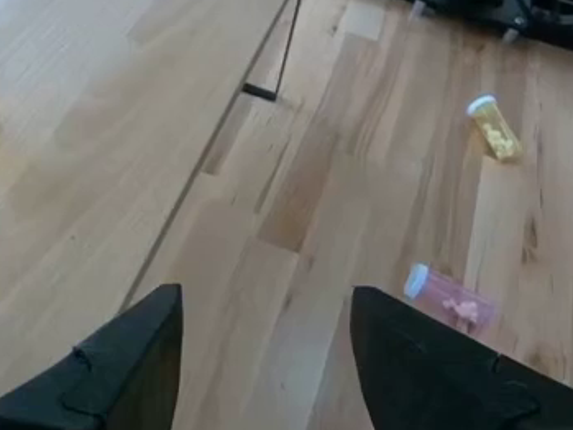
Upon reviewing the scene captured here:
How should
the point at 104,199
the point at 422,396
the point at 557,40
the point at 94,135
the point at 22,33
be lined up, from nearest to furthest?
the point at 422,396, the point at 104,199, the point at 94,135, the point at 22,33, the point at 557,40

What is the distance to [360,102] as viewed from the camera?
1.785 feet

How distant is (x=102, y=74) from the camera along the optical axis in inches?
12.23

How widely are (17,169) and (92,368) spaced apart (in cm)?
23.4

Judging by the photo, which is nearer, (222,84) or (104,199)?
(104,199)

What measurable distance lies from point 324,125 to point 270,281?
177mm

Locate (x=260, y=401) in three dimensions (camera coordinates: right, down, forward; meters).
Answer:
(-0.019, 0.130, 0.371)

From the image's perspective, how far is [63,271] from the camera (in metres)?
0.240

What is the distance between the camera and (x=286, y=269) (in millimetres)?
429

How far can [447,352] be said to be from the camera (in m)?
0.078

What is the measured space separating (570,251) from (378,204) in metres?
0.169

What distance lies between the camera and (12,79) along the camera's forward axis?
297mm

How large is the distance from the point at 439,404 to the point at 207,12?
33.3cm

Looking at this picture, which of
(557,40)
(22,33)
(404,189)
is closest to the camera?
(22,33)

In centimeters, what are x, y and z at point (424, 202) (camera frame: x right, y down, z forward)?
(12.1, -1.1, 48.8)

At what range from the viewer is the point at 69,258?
24.4cm

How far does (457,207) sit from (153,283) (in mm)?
275

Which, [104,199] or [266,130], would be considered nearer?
[104,199]

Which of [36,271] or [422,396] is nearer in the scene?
[422,396]

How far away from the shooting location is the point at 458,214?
0.487 m

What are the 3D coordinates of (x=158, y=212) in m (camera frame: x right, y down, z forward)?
(-0.066, -0.001, 0.266)

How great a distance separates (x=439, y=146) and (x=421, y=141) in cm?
1.8

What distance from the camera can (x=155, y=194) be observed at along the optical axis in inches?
10.72
